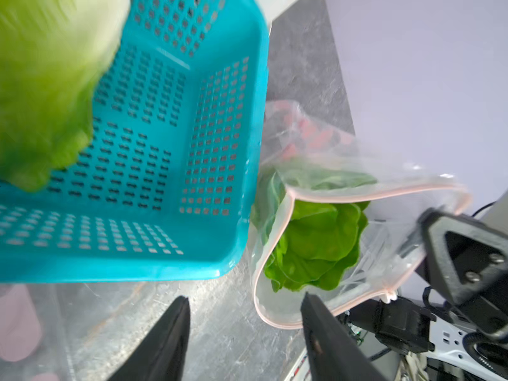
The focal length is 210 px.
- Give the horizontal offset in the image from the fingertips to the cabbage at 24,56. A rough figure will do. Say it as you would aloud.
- One hundred twenty-six millimetres to the left.
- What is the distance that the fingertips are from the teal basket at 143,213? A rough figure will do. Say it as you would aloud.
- One hundred eighty-one millimetres.
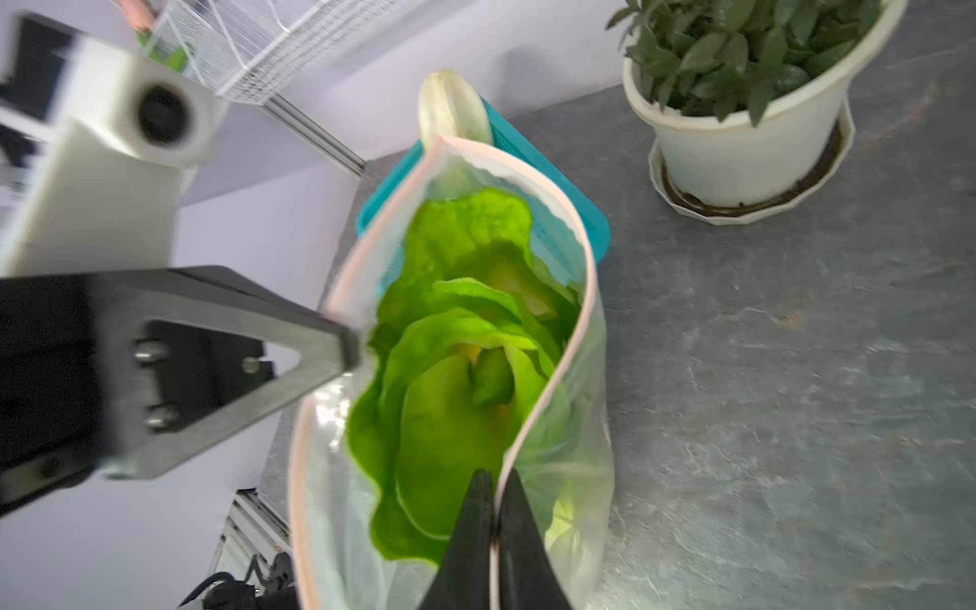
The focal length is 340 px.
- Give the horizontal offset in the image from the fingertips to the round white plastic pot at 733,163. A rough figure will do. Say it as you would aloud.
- One hundred ninety-six millimetres to the right.
